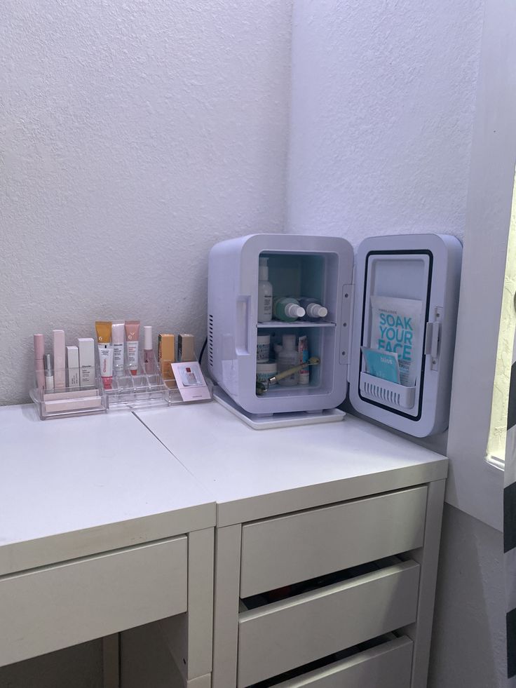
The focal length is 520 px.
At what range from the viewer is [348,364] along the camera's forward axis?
1040 mm

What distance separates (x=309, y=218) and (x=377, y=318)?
35cm

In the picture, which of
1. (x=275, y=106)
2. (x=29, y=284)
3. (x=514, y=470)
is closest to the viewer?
(x=514, y=470)

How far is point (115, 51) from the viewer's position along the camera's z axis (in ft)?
3.44

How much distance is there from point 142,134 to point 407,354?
0.70m

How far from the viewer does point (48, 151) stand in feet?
3.32

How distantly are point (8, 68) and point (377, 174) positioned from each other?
710 mm

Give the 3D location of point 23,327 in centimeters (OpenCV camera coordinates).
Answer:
(-46, -3, 103)

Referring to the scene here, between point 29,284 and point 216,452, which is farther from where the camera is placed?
point 29,284

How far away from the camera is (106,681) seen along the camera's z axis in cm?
114

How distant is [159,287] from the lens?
116 cm

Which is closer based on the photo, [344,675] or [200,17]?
[344,675]

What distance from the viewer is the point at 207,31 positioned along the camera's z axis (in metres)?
1.13

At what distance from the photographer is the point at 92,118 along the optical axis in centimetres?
104

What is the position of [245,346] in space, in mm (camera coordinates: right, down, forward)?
(-25, 4, 989)

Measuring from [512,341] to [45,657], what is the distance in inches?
43.7

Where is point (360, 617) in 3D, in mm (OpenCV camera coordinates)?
(155, 414, 792)

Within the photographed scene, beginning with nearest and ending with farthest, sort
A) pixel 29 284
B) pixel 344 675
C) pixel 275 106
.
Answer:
pixel 344 675 → pixel 29 284 → pixel 275 106

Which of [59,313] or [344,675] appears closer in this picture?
[344,675]

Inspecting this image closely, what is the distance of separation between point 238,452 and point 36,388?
0.46 metres

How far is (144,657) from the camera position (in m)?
0.96

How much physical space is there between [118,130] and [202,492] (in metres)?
0.77

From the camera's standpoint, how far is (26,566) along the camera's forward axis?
56 centimetres
